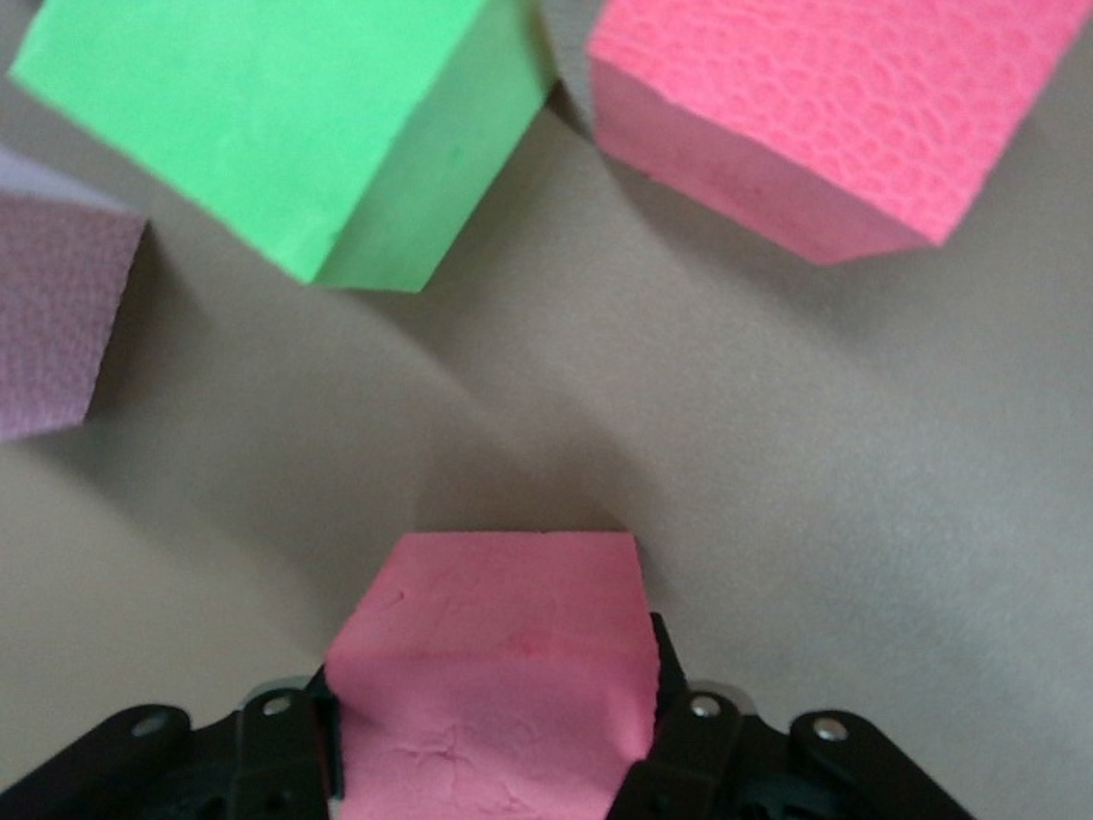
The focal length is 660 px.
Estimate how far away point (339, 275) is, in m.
0.114
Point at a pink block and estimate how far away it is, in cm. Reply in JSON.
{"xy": [844, 127], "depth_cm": 9.4}
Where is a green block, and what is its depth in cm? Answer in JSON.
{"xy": [344, 128], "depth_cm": 10.2}
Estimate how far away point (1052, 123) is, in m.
0.145
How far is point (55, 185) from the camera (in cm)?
15.5
